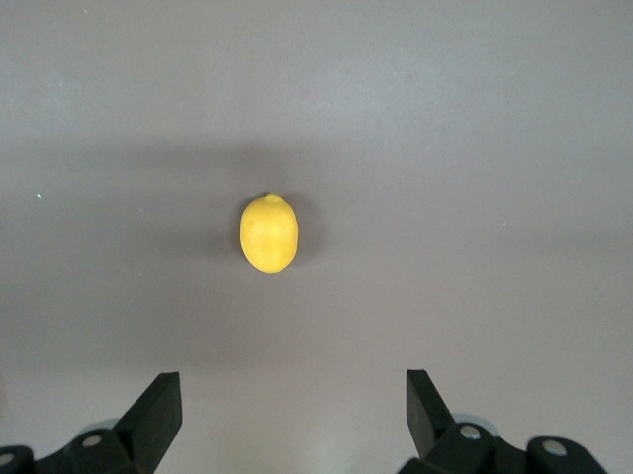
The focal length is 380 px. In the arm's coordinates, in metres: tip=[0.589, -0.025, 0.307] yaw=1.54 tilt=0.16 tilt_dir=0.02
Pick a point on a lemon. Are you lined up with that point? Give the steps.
Lemon: at (269, 229)
Where the gripper would land: (305, 216)
Gap right in the picture ≈ -0.038 m
Gap up in the picture ≈ -0.003 m
Picture right, in the arm's axes = (cos(yaw), sin(yaw)) = (cos(1.54), sin(1.54)) = (0.031, 1.000)
Picture up, in the arm's axes = (-sin(yaw), cos(yaw)) = (-1.000, 0.031)
Move = gap right × picture right + gap up × picture up = -0.038 × (0.031, 1.000) + (-0.003) × (-1.000, 0.031) = (0.002, -0.038) m
New position = tip + move = (0.589, -0.025) + (0.002, -0.038) = (0.591, -0.063) m
Distance to move = √(0.002² + (-0.038)²) = 0.038 m
Lined up (within 0.02 m)? 0.038 ≥ 0.02, so no
